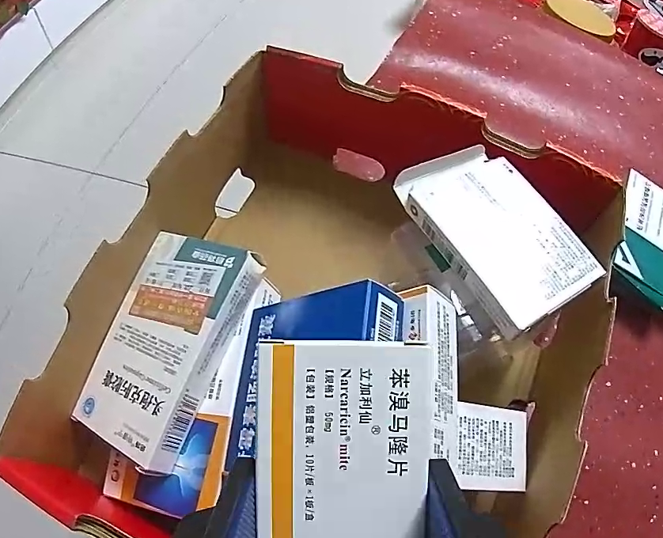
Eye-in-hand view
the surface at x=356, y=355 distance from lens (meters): 0.111
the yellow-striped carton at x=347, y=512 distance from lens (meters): 0.100
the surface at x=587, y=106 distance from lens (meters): 0.430
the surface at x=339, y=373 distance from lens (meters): 0.110
